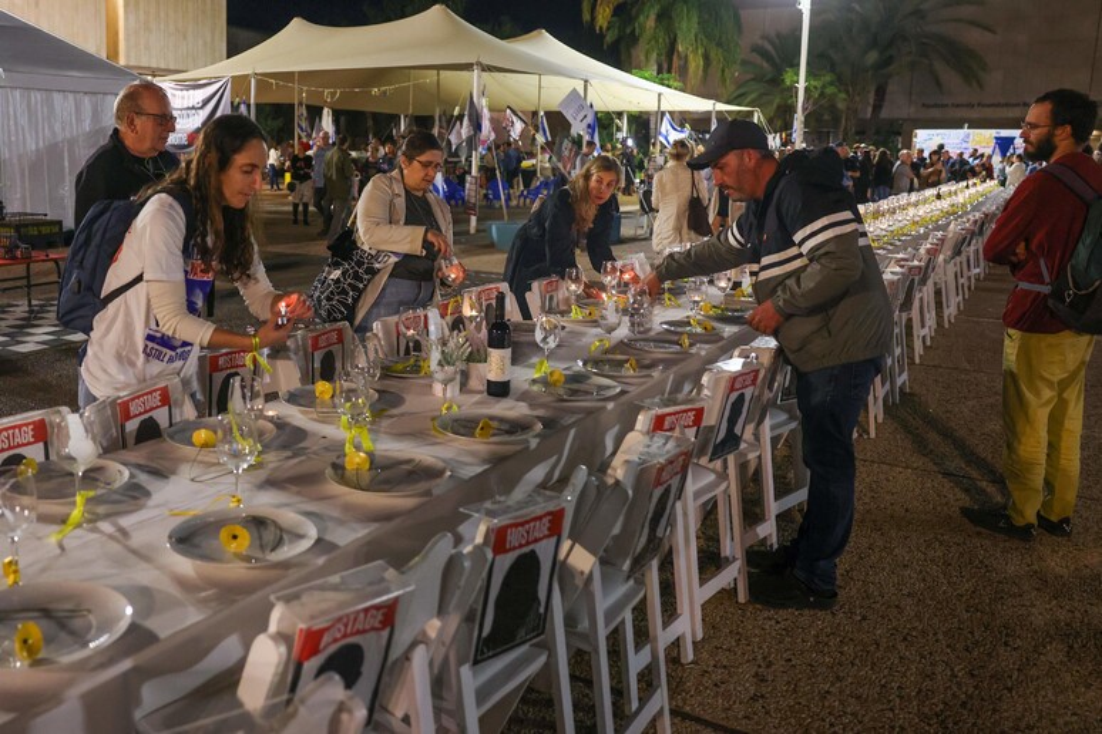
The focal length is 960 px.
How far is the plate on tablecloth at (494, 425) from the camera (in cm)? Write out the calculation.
Edges: (432, 424), (542, 428)
Actual span ≈ 32.9 cm
Span in the image = √((542 − 432)² + (428 − 424)²) = 110 px
Distance from the camera = focal length × actual span / span in the image = 960 × 32.9 / 110 = 287.1 cm
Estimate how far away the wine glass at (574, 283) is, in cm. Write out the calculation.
Edges: (572, 267), (576, 303)
Actual span ≈ 18.6 cm
Span in the image = √((576 − 572)² + (303 − 267)²) = 36 px
Distance from the camera = focal length × actual span / span in the image = 960 × 18.6 / 36 = 496.0 cm
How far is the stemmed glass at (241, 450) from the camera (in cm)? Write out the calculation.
Edges: (222, 414), (238, 500)
Actual span ≈ 20.1 cm
Span in the image = √((238 − 222)² + (500 − 414)²) = 87 px
Distance from the camera = focal length × actual span / span in the image = 960 × 20.1 / 87 = 221.8 cm
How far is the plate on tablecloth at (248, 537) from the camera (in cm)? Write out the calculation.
Edges: (166, 537), (318, 537)
Actual span ≈ 31.5 cm
Span in the image = 318 − 166 = 152 px
Distance from the camera = focal length × actual span / span in the image = 960 × 31.5 / 152 = 198.9 cm
